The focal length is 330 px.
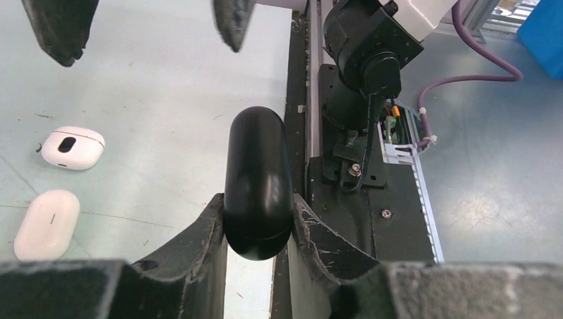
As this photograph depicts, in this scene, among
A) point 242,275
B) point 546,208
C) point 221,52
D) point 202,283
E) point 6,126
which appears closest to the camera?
point 202,283

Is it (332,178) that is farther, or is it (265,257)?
(332,178)

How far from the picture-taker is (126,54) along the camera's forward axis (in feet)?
1.453

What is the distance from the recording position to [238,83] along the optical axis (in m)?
0.440

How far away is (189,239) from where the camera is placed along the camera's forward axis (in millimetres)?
91

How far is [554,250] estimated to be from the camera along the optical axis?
0.350 meters

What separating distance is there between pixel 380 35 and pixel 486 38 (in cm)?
44.2

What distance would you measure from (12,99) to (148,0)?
27.0 centimetres

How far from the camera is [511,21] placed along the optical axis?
0.656 meters

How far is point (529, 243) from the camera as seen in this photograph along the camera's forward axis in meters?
0.351

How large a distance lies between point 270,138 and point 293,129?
0.923ft

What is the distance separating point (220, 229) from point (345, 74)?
0.816 ft

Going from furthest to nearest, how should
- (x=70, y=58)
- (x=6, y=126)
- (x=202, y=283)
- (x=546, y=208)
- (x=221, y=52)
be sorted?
1. (x=221, y=52)
2. (x=546, y=208)
3. (x=6, y=126)
4. (x=70, y=58)
5. (x=202, y=283)

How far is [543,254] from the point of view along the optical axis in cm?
34.4

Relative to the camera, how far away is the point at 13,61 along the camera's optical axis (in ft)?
1.323

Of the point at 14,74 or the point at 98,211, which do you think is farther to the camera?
the point at 14,74

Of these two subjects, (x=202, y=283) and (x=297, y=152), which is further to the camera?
(x=297, y=152)

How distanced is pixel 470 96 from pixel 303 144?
0.276 m

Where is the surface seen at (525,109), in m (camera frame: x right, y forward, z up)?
(0.352, 0.494, 0.072)

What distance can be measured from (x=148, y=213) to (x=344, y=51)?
0.236 meters

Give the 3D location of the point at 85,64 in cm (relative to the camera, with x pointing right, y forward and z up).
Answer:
(-25.4, 41.9, 12.3)

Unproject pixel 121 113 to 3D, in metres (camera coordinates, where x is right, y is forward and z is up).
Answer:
(-0.185, 0.377, 0.053)

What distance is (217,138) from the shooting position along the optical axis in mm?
377
